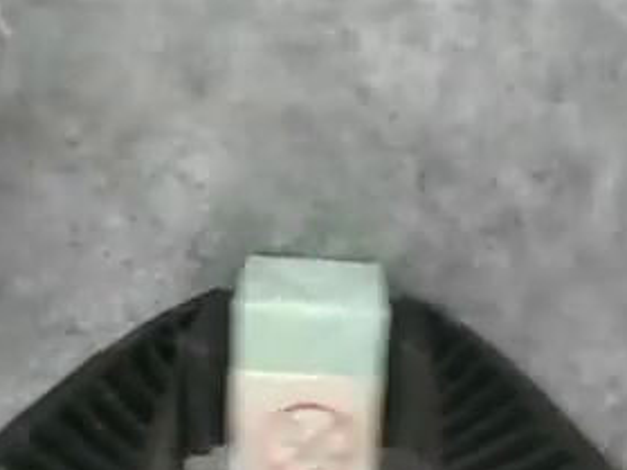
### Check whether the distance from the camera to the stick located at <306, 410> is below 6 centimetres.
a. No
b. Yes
a

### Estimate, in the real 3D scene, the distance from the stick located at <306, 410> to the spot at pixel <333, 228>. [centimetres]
2.1 centimetres

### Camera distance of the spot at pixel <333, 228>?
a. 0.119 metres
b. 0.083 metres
a

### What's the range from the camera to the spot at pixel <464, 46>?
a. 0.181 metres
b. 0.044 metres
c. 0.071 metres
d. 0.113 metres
d

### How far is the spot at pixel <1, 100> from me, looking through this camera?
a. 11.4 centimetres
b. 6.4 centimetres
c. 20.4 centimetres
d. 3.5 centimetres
a

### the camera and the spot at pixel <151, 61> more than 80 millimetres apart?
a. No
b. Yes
b

